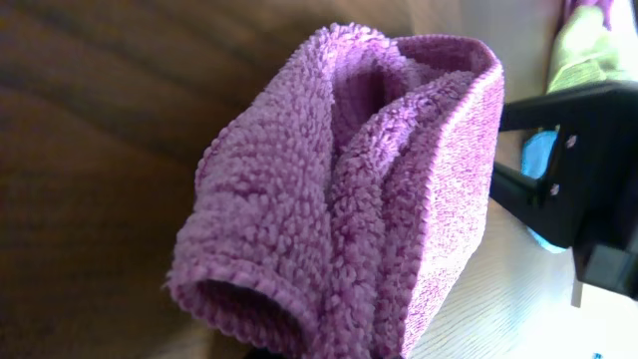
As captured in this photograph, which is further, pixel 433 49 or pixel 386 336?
pixel 433 49

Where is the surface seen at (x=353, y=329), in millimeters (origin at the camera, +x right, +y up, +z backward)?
(6, -29, -63)

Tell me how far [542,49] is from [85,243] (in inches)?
18.46

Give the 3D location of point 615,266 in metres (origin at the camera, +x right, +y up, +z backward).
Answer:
(0.100, -0.029, -0.109)

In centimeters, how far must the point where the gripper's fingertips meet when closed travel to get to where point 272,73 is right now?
7.2

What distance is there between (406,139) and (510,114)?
82 millimetres

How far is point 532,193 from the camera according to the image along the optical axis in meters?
0.145

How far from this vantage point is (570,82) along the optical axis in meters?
0.376

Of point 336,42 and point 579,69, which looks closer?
point 336,42

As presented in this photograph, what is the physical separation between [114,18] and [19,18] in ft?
0.055

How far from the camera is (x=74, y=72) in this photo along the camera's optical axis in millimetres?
70

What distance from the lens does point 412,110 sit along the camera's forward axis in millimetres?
92

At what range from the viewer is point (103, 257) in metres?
0.077

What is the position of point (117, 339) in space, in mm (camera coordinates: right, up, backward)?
(-51, -40, -80)

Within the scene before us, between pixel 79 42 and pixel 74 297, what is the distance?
0.188 ft

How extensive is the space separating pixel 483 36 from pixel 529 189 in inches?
5.81

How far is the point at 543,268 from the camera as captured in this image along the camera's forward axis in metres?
0.507

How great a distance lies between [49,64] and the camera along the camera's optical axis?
6.7 centimetres

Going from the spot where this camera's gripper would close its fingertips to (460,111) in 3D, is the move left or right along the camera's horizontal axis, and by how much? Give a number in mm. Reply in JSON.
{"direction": "right", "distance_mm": 41}

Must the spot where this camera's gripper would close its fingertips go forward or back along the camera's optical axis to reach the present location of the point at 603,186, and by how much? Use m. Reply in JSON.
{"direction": "forward", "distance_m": 0.028}

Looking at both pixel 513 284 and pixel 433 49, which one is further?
pixel 513 284

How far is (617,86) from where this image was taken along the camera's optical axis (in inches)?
4.61

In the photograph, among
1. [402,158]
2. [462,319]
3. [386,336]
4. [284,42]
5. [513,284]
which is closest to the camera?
[386,336]

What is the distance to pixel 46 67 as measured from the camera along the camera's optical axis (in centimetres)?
6.7

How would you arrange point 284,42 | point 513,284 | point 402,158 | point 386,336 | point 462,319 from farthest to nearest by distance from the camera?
1. point 513,284
2. point 462,319
3. point 284,42
4. point 402,158
5. point 386,336

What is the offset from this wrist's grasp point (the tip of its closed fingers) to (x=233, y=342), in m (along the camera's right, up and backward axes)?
(-0.028, -0.019, -0.009)

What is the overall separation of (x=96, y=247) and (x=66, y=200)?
1.3cm
